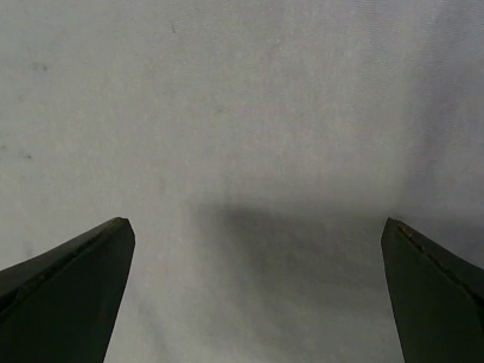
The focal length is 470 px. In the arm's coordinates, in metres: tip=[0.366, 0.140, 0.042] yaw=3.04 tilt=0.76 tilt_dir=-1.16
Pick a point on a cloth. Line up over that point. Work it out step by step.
Cloth: pixel (248, 71)
Spot straight below the gripper: (292, 206)
Offset right in the image ≈ -0.018 m
Offset up in the image ≈ 0.048 m
Image right, in the arm's axes = (cos(yaw), sin(yaw)) = (cos(3.04), sin(3.04)) = (-0.995, 0.101)
Image up, in the arm's axes = (-sin(yaw), cos(yaw)) = (-0.101, -0.995)
Move = offset right × image right + offset up × image up = -0.018 × (-0.995, 0.101) + 0.048 × (-0.101, -0.995) = (0.013, -0.050) m
New position = tip + move = (0.366, 0.140) + (0.013, -0.050) = (0.379, 0.090) m
Length of the move = √(0.013² + (-0.050)²) = 0.052 m
Already lined up (within 0.02 m)? 0.052 ≥ 0.02, so no
